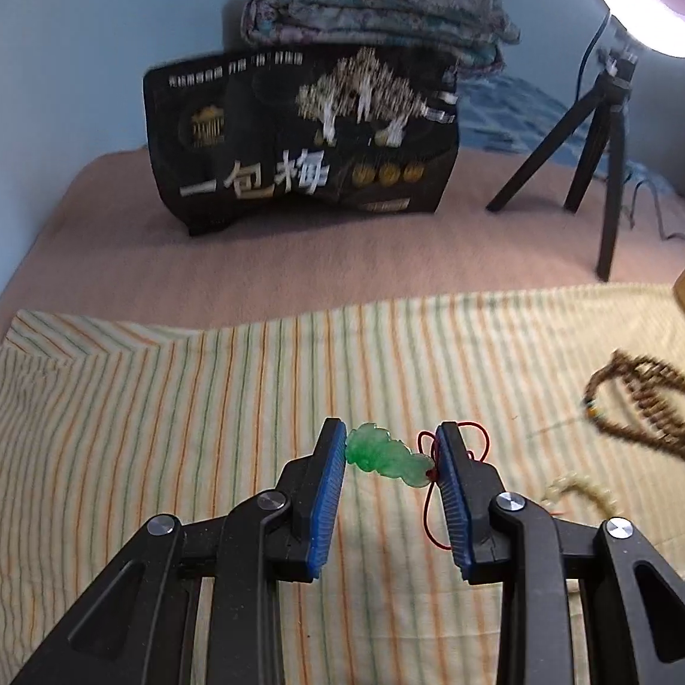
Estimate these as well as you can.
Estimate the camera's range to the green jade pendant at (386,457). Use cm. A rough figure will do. About 11 centimeters from the camera.
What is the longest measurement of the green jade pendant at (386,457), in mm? Somewhere around 30 millimeters.
